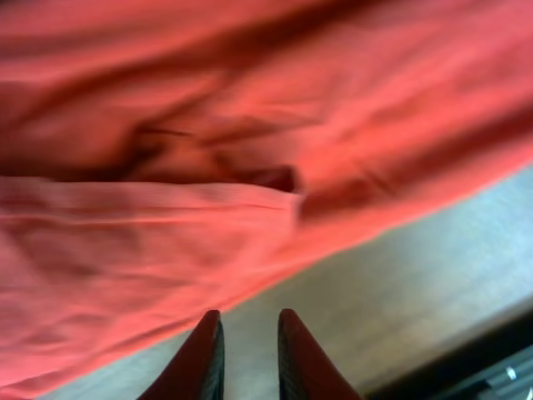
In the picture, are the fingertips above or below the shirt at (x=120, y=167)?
The fingertips appear below the shirt at (x=120, y=167) in the picture.
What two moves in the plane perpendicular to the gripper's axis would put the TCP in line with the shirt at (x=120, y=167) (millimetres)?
Move the gripper 51 millimeters left and 22 millimeters up.
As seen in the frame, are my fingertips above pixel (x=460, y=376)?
Yes.
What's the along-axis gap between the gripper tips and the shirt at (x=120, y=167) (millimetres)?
Still 60 millimeters.
